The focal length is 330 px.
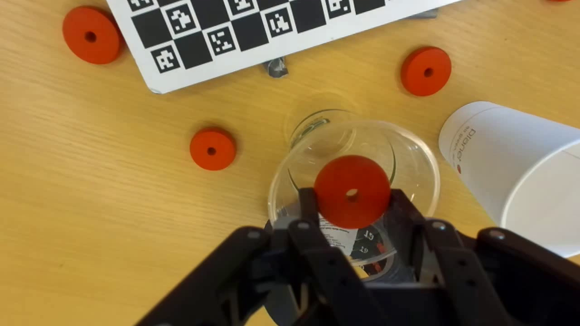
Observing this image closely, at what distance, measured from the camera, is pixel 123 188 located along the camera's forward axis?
28.8 centimetres

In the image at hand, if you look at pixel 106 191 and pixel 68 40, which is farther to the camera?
pixel 106 191

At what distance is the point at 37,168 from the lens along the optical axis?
0.273 m

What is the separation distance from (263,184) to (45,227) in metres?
0.202

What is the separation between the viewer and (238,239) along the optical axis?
0.115 m

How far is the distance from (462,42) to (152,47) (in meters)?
0.226

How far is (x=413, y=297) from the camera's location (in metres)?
0.092

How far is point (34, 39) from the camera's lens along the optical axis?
0.229 m

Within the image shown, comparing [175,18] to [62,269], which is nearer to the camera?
[175,18]

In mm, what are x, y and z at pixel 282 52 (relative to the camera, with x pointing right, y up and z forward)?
(-6, 77, 227)

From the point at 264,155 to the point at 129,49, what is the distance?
0.418ft

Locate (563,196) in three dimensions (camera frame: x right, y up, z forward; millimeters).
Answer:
(191, -22, 234)

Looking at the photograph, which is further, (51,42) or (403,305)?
(51,42)

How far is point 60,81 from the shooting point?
243 millimetres

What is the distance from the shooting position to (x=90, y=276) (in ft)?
1.088

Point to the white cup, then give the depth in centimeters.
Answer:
(494, 158), 20.8 centimeters

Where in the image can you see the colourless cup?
[376, 137]

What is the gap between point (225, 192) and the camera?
0.979 feet

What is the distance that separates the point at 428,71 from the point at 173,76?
18.8 cm
